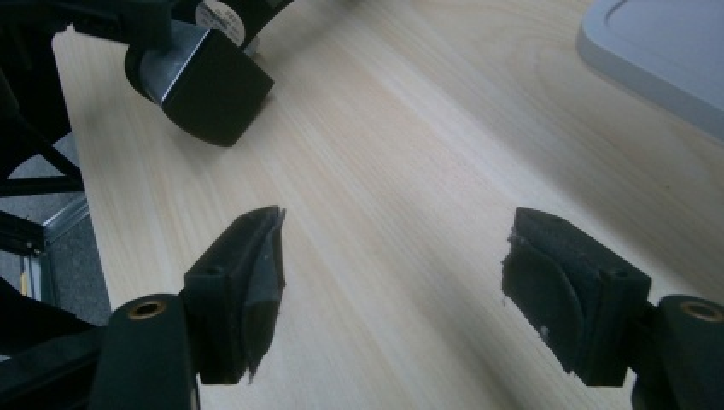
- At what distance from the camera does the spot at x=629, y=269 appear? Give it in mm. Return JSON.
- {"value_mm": 67}
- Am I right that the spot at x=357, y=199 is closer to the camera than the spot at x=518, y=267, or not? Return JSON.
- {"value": false}
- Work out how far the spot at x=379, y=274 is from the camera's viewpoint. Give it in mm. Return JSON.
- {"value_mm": 164}
